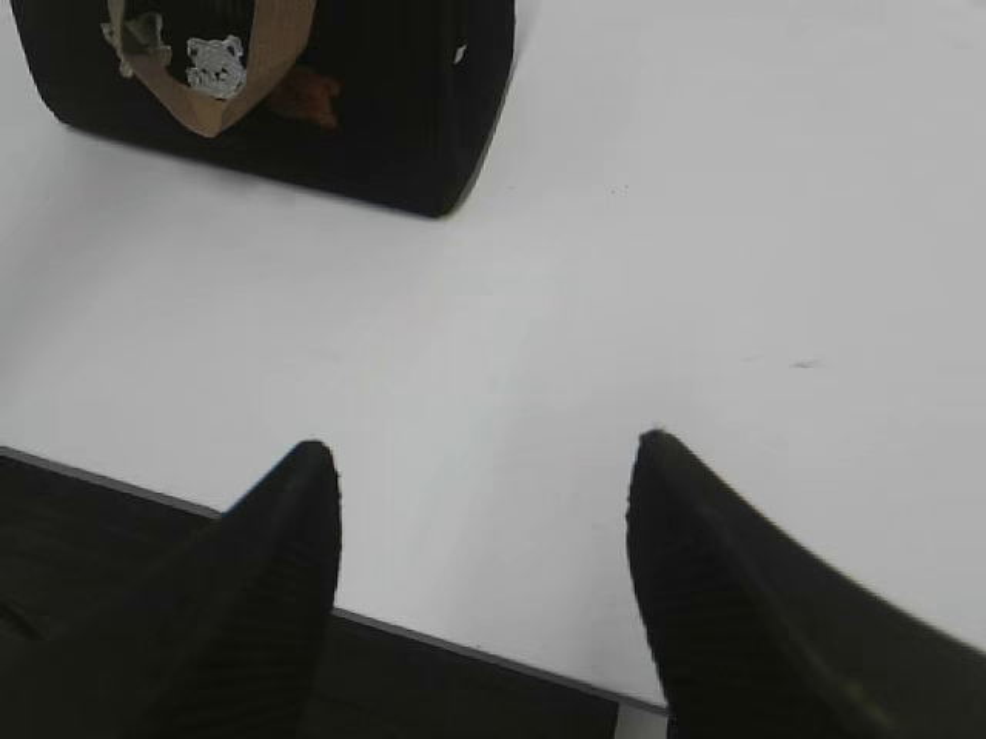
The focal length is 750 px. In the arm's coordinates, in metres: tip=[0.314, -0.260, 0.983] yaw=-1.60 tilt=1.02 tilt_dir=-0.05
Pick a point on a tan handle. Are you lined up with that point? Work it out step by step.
Tan handle: pixel (282, 22)
Going straight down, the gripper lands at: (463, 709)
Error right in the image ≈ -0.088 m
Error up in the image ≈ 0.275 m
Image right, in the arm's axes = (cos(yaw), sin(yaw)) = (cos(-1.60), sin(-1.60)) = (-0.029, -1.000)
Image up, in the arm's axes = (-sin(yaw), cos(yaw)) = (1.000, -0.029)
Move = error right × image right + error up × image up = -0.088 × (-0.029, -1.000) + 0.275 × (1.000, -0.029) = (0.278, 0.080) m
Target = tip + move = (0.314, -0.260) + (0.278, 0.080) = (0.592, -0.180) m
Distance to move = √(0.278² + 0.080²) = 0.289 m
Lined up (within 0.02 m)? 0.289 ≥ 0.02, so no
